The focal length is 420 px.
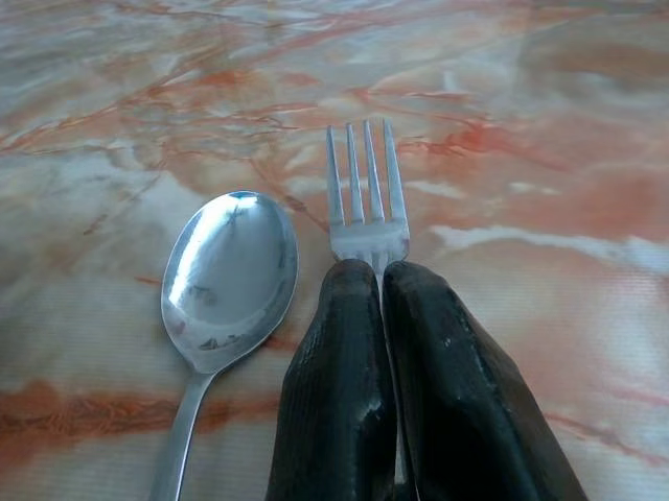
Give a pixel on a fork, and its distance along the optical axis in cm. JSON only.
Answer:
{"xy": [370, 240], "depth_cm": 13.8}

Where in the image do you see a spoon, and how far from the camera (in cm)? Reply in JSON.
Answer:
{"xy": [225, 277], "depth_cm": 12.0}

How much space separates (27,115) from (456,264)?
10.96 inches

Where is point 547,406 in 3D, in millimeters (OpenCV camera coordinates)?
(50, 37, 100)

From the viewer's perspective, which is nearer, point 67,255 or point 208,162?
point 67,255

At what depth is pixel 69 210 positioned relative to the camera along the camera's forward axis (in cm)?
18.2

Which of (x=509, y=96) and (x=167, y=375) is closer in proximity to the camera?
(x=167, y=375)

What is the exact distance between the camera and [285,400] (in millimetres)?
68

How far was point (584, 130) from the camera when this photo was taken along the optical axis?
190mm

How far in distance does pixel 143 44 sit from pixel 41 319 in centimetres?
30.7

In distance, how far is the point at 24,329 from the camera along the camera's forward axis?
0.13 metres

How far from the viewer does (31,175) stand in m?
0.21

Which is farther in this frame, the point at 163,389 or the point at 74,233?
the point at 74,233

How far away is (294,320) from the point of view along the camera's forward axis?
125 millimetres

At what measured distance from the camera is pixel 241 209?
0.427 ft

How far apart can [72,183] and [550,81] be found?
25.0 cm

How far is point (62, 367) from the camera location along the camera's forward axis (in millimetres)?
121

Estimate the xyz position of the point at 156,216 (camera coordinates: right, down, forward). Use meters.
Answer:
(-0.072, -0.013, 0.172)
